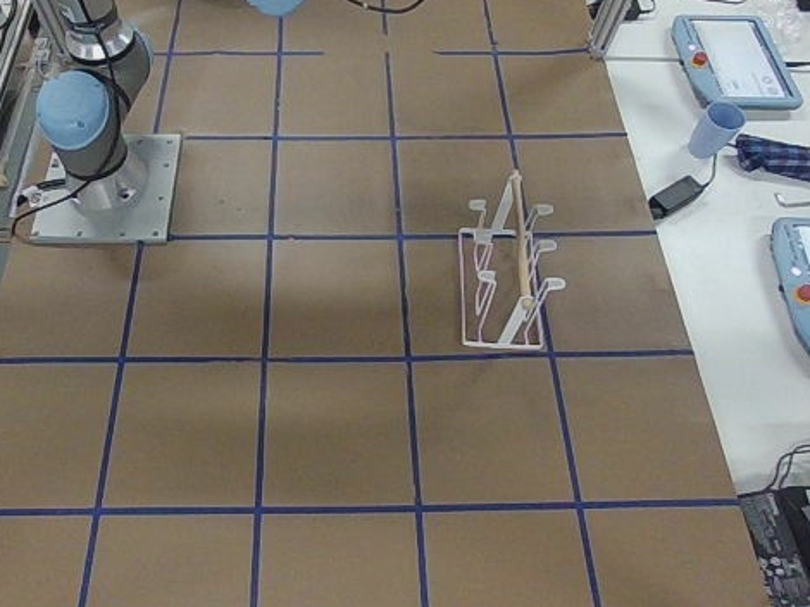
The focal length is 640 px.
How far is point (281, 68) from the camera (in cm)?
139.5
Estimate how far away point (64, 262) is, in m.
1.155
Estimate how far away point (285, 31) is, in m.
1.454
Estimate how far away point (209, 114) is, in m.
1.330
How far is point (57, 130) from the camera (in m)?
1.021
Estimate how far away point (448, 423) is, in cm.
100.6
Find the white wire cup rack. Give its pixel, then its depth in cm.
(502, 292), 111.8 cm
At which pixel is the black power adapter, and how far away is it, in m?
(676, 195), 1.288 m
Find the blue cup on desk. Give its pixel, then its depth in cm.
(717, 126), 129.7 cm
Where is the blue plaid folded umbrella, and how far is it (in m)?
(753, 152), 1.330 m
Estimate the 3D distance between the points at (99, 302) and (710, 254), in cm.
116.1
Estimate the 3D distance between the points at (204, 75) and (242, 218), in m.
0.391
